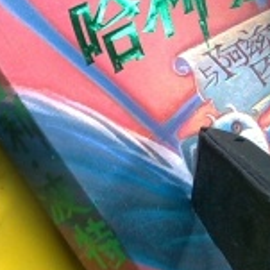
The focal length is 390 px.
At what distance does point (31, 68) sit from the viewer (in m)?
0.088

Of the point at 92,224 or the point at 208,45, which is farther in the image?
the point at 208,45

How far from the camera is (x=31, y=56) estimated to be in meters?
0.088

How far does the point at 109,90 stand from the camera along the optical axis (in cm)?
9.9

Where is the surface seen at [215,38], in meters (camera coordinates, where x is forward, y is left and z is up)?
(0.131, -0.025, 0.031)

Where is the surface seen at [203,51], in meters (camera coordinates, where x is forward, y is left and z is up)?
(0.128, -0.020, 0.026)

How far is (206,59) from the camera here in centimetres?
13.0

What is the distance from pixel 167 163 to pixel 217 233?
0.88 inches

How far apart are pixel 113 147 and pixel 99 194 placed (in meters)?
0.012

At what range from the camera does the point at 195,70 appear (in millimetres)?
126

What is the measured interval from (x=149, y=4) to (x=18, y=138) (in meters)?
0.052

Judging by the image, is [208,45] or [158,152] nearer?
[158,152]

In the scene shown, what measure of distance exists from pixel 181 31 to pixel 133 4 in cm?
2.0

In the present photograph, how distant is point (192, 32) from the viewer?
0.404 feet

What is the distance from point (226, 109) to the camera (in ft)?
0.443

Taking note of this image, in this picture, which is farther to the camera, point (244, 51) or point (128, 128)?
point (244, 51)

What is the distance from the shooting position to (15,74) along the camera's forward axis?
8.5 cm

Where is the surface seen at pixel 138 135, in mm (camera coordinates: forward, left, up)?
(102, 0, 0)

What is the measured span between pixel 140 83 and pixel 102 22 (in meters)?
0.019

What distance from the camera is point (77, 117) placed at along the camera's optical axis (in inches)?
3.65

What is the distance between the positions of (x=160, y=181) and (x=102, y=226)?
0.020 meters
